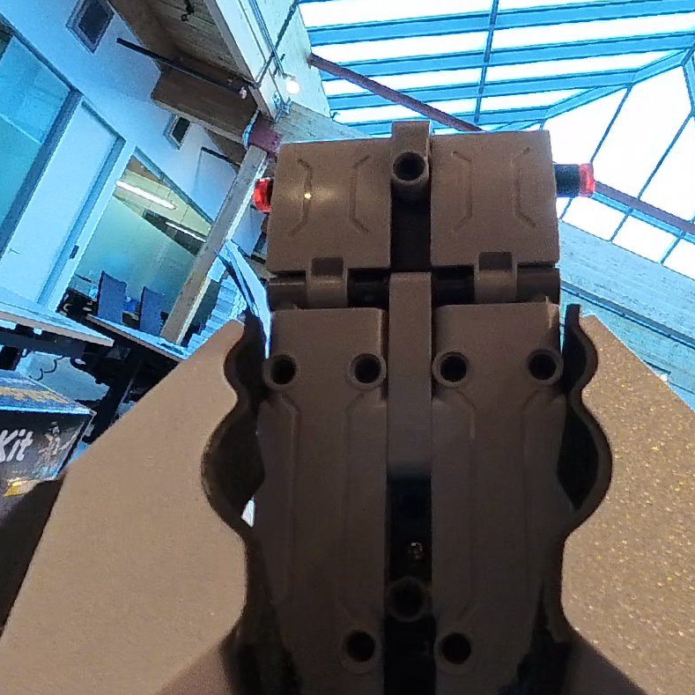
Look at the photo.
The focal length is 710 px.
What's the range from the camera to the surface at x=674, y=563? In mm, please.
Approximately 74 millimetres.
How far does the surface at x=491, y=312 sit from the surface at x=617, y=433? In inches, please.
That's roughly 1.6 inches.
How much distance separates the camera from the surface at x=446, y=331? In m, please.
Somewhere near 0.132 metres.
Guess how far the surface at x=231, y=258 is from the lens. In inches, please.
Somewhere near 62.2 inches.
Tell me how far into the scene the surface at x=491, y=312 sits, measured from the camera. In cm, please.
Roughly 13.0 centimetres from the viewpoint.
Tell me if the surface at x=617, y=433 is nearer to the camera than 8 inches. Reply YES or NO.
YES
